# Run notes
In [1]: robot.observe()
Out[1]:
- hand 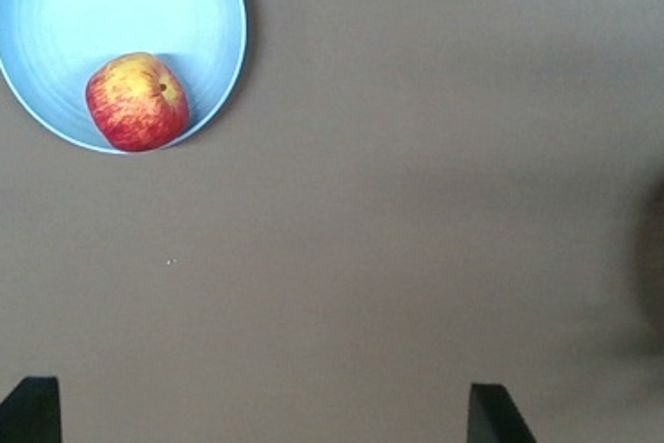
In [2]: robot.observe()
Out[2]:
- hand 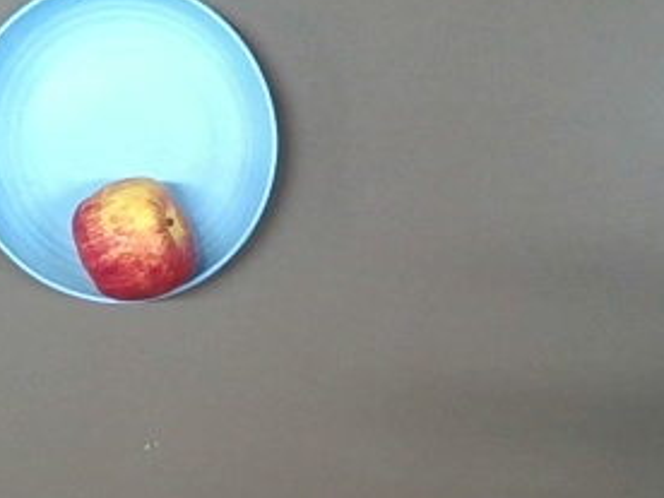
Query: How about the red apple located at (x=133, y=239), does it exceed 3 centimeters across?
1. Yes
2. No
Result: 1.
